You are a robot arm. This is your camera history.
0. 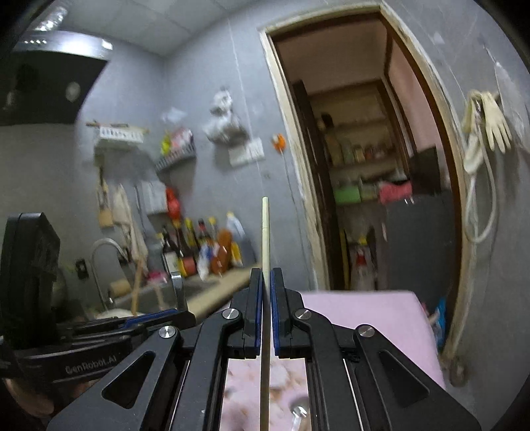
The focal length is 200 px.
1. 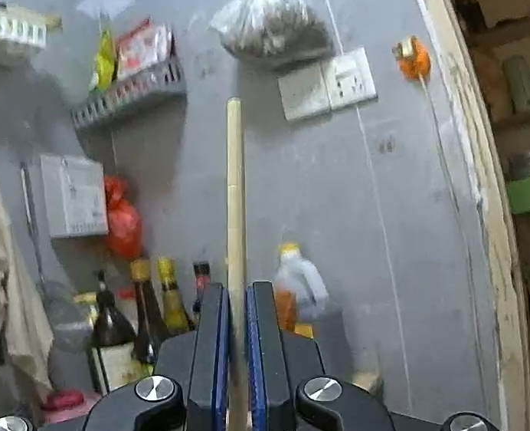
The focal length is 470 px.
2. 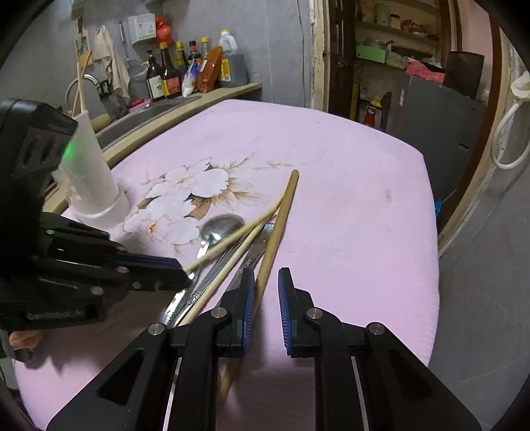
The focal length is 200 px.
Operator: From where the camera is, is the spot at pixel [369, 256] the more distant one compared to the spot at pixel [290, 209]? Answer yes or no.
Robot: no
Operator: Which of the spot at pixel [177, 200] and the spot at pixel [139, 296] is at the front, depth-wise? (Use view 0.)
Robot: spot at pixel [139, 296]
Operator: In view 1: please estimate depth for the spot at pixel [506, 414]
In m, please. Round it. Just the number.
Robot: 0.68
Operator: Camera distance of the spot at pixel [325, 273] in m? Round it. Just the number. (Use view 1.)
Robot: 0.82
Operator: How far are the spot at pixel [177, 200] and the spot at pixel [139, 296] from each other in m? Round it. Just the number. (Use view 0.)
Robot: 0.56
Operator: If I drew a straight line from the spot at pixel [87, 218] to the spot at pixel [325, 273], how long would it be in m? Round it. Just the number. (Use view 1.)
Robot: 0.47
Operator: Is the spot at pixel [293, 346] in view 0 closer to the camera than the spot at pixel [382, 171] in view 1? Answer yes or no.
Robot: yes
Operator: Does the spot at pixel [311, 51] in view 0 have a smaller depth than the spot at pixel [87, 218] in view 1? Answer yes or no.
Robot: no
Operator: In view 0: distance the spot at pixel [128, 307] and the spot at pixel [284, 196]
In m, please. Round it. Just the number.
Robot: 0.82
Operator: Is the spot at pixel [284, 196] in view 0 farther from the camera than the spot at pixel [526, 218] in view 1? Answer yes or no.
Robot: no
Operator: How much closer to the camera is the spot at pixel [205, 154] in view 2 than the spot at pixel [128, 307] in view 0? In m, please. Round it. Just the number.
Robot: 0.38
